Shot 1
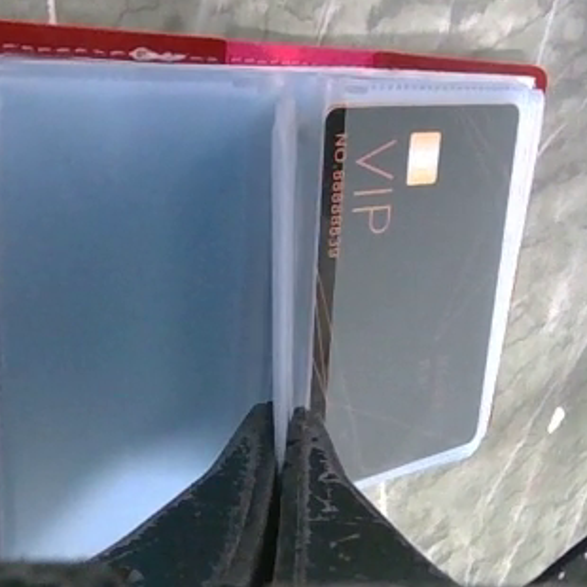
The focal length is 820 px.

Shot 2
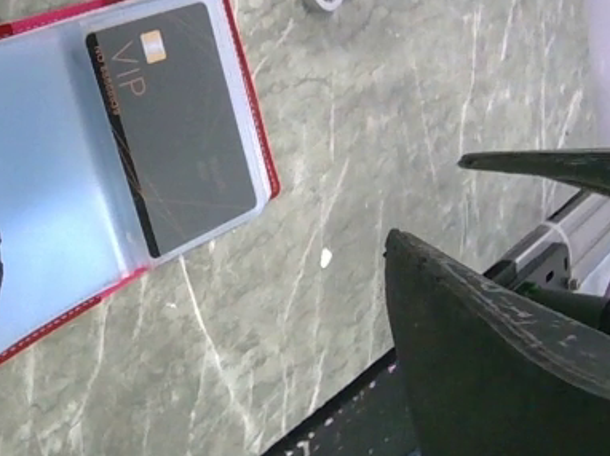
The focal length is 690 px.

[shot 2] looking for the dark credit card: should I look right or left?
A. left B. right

A. left

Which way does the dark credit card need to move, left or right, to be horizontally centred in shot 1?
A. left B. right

A. left

